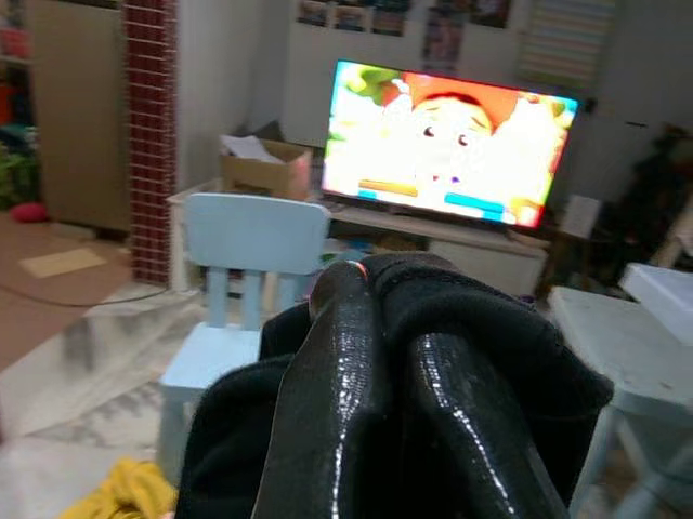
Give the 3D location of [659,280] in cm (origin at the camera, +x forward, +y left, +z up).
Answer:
(69.1, -49.8, -3.3)

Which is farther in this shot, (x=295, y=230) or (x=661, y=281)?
(x=295, y=230)

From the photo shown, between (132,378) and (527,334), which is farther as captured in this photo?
(132,378)

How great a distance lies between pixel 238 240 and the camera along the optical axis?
1008 millimetres

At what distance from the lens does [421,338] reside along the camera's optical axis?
0.07 metres

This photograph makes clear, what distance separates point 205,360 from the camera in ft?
3.06

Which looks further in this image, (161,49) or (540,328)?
(161,49)

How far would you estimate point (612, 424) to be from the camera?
844 millimetres

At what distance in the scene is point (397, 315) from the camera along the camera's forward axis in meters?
0.07

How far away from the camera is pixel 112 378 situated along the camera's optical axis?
1.16 meters

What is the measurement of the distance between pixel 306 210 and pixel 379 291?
3.095ft

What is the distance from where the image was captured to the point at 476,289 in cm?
7.2

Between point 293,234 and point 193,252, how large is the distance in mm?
235

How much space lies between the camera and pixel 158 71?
1351 millimetres

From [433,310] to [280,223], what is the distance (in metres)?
0.96

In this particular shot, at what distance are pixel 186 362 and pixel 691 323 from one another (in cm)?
87.8

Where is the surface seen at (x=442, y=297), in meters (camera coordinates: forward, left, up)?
(0.067, -0.014, -0.006)

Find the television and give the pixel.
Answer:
[444, 142]
